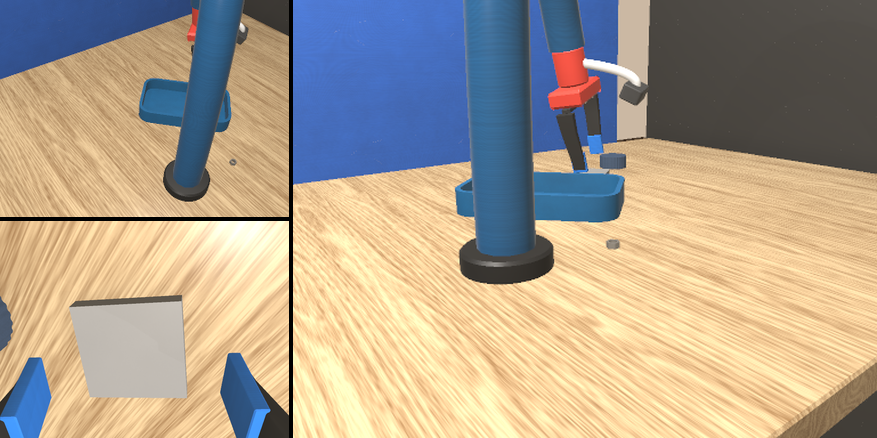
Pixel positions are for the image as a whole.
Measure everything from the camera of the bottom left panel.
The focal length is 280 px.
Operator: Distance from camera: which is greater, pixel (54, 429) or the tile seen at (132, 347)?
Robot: pixel (54, 429)
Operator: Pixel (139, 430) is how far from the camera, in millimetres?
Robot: about 177 millimetres
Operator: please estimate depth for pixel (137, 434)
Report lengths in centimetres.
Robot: about 17.9 centimetres
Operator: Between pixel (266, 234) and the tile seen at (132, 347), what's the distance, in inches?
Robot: about 3.1 inches
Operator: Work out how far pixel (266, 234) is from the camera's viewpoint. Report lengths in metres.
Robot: about 0.119 metres
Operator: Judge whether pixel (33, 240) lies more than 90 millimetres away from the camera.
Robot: yes
